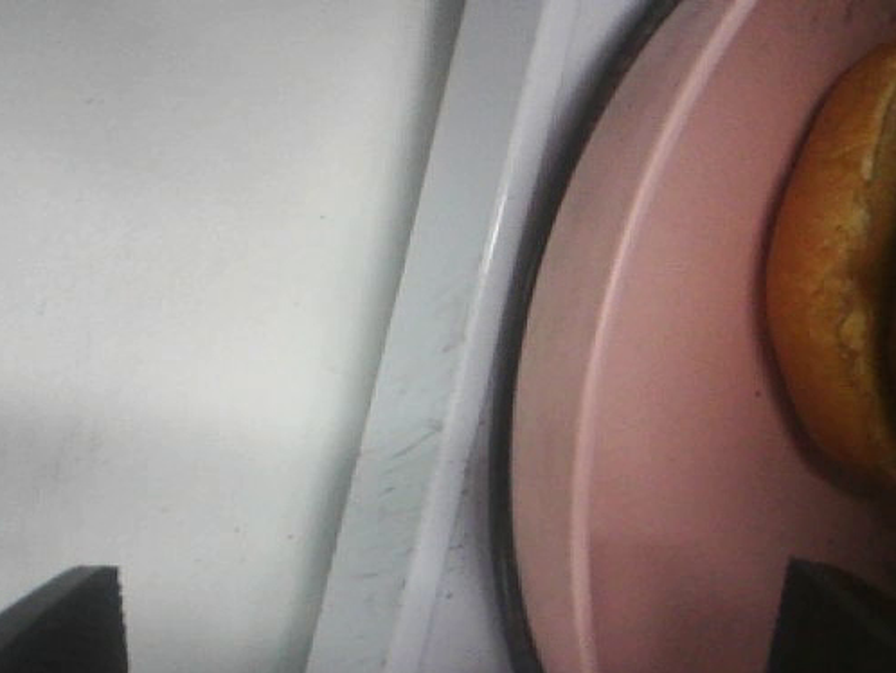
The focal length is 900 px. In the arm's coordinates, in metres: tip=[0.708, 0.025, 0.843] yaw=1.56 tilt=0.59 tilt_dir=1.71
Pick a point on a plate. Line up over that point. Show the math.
Plate: at (668, 484)
Spot straight below the gripper: (211, 447)
Offset right in the picture ≈ 0.083 m
Offset up in the picture ≈ -0.009 m
Picture right, in the arm's axes = (cos(yaw), sin(yaw)) = (cos(1.56), sin(1.56)) = (0.011, 1.000)
Picture up, in the arm's axes = (-sin(yaw), cos(yaw)) = (-1.000, 0.011)
Move = offset right × picture right + offset up × picture up = 0.083 × (0.011, 1.000) + (-0.009) × (-1.000, 0.011) = (0.010, 0.083) m
Target = tip + move = (0.708, 0.025) + (0.010, 0.083) = (0.718, 0.108) m
Distance to move = √(0.010² + 0.083²) = 0.084 m
Lined up to begin with (within 0.02 m)? 0.084 ≥ 0.02, so no
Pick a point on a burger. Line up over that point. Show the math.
Burger: at (895, 261)
Spot straight below the gripper: (211, 447)
Offset right in the picture ≈ 0.113 m
Offset up in the picture ≈ 0.040 m
Picture right, in the arm's axes = (cos(yaw), sin(yaw)) = (cos(1.56), sin(1.56)) = (0.011, 1.000)
Picture up, in the arm's axes = (-sin(yaw), cos(yaw)) = (-1.000, 0.011)
Move = offset right × picture right + offset up × picture up = 0.113 × (0.011, 1.000) + 0.040 × (-1.000, 0.011) = (-0.039, 0.113) m
Target = tip + move = (0.708, 0.025) + (-0.039, 0.113) = (0.669, 0.138) m
Distance to move = √((-0.039)² + 0.113²) = 0.120 m
Lined up to begin with (within 0.02 m)? 0.120 ≥ 0.02, so no
